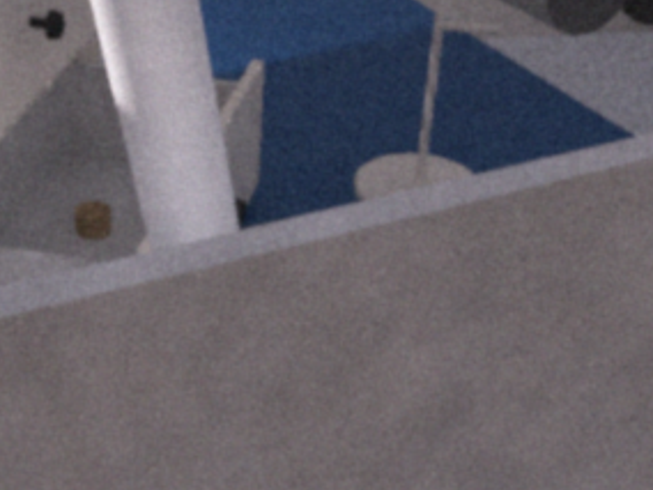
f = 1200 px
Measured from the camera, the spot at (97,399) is 48.8 centimeters away.
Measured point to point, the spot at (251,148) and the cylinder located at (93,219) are 18.8 centimeters apart.
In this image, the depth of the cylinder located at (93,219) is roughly 119.9 centimeters.
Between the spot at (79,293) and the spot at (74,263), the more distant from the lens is the spot at (74,263).
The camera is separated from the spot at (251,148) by 127.3 centimeters.
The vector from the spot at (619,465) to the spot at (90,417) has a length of 35.8 centimeters.
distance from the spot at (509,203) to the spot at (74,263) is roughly 50.4 centimeters
